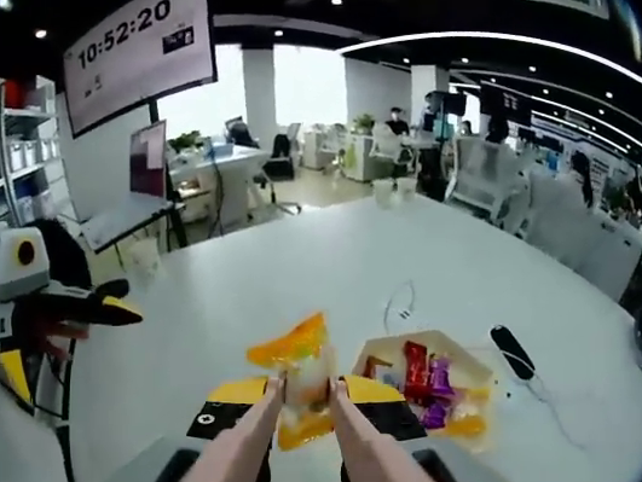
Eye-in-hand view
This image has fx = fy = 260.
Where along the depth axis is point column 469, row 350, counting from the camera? The camera is 33.0 centimetres from point column 469, row 350.
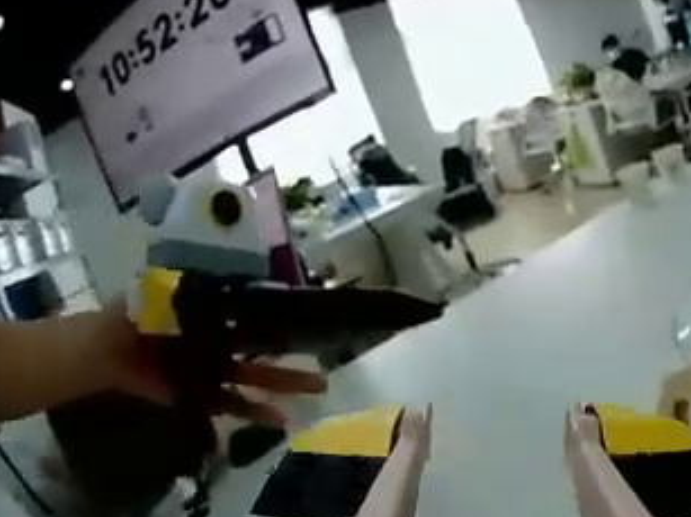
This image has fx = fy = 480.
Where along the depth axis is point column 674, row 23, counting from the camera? The camera is 309.5 centimetres from point column 674, row 23.
